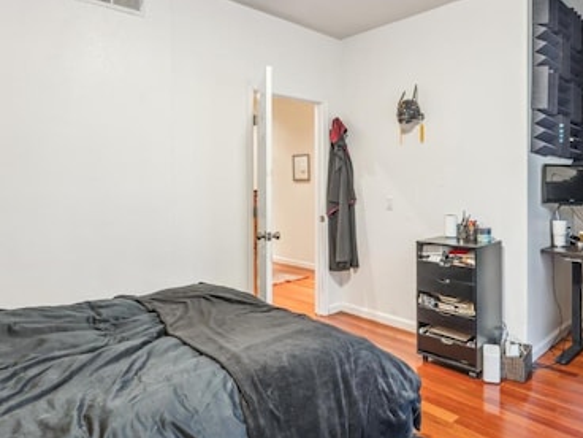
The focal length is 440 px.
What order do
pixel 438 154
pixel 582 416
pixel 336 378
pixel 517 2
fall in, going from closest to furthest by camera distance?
pixel 336 378 < pixel 582 416 < pixel 517 2 < pixel 438 154

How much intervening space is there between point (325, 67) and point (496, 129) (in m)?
1.84

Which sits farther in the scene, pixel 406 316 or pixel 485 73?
pixel 406 316

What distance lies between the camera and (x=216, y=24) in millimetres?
3407

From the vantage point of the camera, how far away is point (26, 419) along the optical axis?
1.50m

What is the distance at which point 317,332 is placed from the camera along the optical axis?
1.95 m

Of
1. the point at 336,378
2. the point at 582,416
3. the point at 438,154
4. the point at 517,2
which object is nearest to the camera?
the point at 336,378

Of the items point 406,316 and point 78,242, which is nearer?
point 78,242

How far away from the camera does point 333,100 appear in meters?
4.24

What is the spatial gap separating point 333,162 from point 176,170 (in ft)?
4.99

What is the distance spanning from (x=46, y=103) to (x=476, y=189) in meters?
2.86

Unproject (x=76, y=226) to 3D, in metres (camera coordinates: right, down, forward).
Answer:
(-1.25, 0.02, 2.93)

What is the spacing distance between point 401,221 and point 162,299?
209cm

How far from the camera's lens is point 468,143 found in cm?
320

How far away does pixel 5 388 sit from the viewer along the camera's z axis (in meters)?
1.70

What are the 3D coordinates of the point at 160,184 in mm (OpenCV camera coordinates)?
(-861, -250, 3221)

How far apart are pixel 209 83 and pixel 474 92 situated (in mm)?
2013

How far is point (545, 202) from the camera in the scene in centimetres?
304

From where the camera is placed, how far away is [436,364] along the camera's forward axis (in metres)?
3.13

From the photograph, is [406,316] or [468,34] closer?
[468,34]

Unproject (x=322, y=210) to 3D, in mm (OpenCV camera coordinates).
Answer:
(328, -96, 4291)

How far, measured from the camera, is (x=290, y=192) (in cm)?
677

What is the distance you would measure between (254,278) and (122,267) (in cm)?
97
